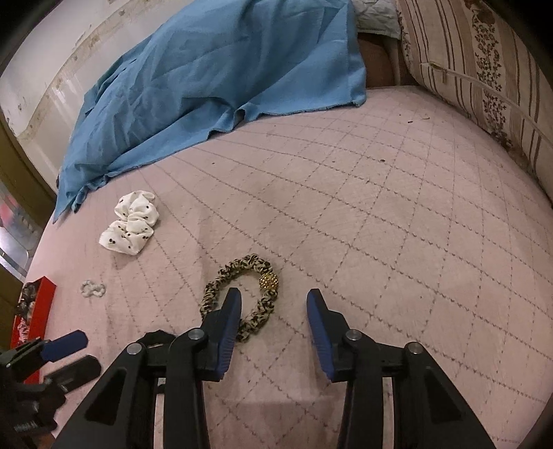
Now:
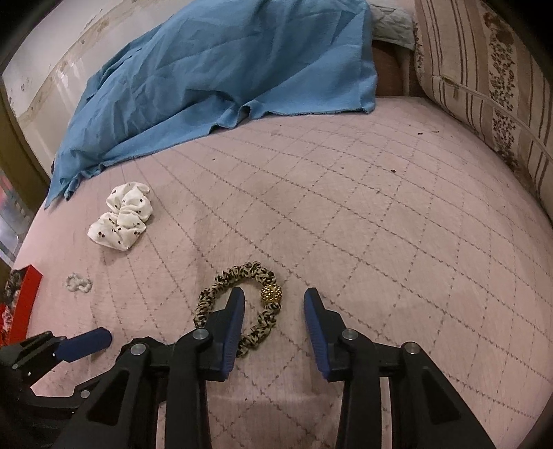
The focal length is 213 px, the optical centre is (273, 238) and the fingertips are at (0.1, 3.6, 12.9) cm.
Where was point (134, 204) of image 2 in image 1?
[141, 211]
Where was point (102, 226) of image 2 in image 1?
[112, 233]
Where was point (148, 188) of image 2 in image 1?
[153, 195]
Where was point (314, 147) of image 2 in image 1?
[307, 144]
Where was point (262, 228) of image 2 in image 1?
[260, 223]
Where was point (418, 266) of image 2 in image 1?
[408, 249]
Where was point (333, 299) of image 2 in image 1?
[327, 284]
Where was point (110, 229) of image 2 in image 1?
[120, 236]
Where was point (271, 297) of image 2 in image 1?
[268, 285]
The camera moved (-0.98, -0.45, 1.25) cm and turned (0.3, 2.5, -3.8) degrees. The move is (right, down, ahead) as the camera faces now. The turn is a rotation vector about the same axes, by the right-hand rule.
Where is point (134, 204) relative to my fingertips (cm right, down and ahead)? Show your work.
Match in image 1: (141, 211)
Lens distortion: too large to triangulate
Depth: about 19.5 cm
Right of the camera: about -15.3 cm
Down from the camera: about -3.8 cm
From the fingertips = (right, down, depth) - fingertips = (-15.3, -3.8, 19.5) - (0.1, 3.6, 12.9) = (-15.4, -7.4, 6.6) cm
Between the fingers? no
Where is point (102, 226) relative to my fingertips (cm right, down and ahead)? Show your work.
Match in image 1: (112, 233)
Lens distortion: too large to triangulate
Depth: about 17.0 cm
Right of the camera: about -18.0 cm
Down from the camera: about -1.3 cm
From the fingertips = (right, down, depth) - fingertips = (-18.0, -1.3, 17.0) - (0.1, 3.6, 12.9) = (-18.1, -4.9, 4.1) cm
Between the fingers? no
